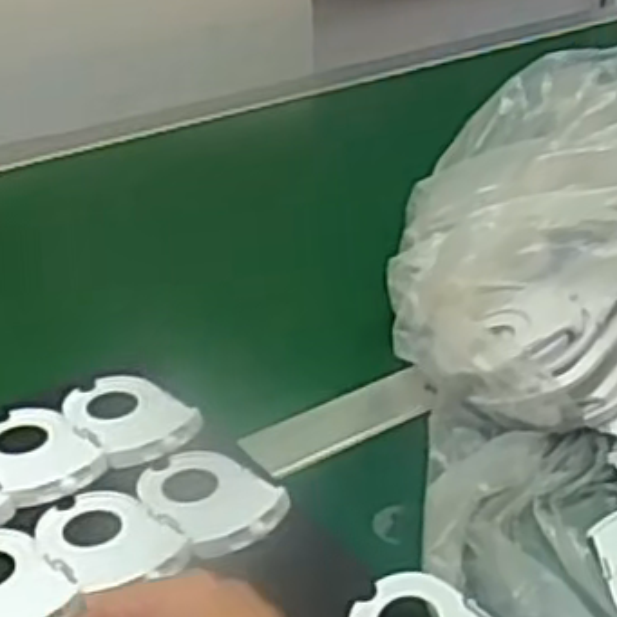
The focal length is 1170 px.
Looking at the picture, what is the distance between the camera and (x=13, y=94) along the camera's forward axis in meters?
1.334

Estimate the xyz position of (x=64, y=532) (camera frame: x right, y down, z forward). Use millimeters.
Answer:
(-121, 113, 596)

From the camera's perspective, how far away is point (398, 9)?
2.315 meters

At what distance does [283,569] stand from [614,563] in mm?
166

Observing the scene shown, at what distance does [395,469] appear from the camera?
63.9 cm

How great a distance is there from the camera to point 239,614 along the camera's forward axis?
0.434 metres

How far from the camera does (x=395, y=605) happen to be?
1.754 feet

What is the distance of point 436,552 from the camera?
56.2 cm

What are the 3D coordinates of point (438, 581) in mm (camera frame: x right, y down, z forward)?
(61, 127, 537)

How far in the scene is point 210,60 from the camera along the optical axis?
139.4 cm

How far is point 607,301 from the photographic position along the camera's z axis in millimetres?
669

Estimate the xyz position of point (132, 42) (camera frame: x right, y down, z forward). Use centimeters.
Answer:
(-19.5, -29.9, 135.9)

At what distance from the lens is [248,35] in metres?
1.412
